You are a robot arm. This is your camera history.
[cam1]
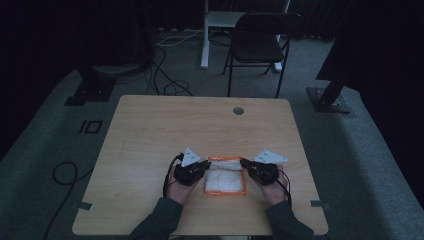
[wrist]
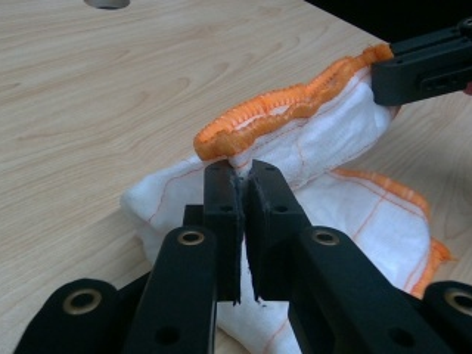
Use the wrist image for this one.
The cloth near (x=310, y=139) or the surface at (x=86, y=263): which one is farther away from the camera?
The surface at (x=86, y=263).

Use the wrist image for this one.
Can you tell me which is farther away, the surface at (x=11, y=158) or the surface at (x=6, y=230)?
The surface at (x=11, y=158).

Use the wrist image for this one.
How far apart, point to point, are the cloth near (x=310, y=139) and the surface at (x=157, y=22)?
Roughly 28.5 cm.

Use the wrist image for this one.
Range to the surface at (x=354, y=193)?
Roughly 20.7 cm.

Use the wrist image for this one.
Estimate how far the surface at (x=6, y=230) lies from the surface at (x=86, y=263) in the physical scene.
Roughly 4.6 cm.

